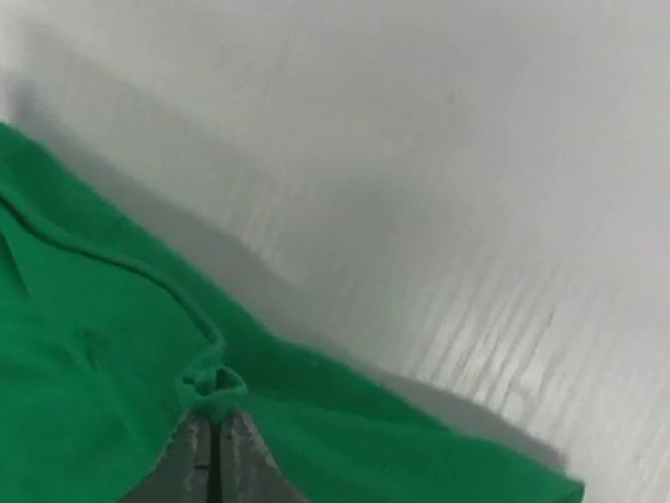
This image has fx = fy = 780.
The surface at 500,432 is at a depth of 24.0 centimeters.
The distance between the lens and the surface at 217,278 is 24.1 centimeters.
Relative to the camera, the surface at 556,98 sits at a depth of 23.6 centimeters.
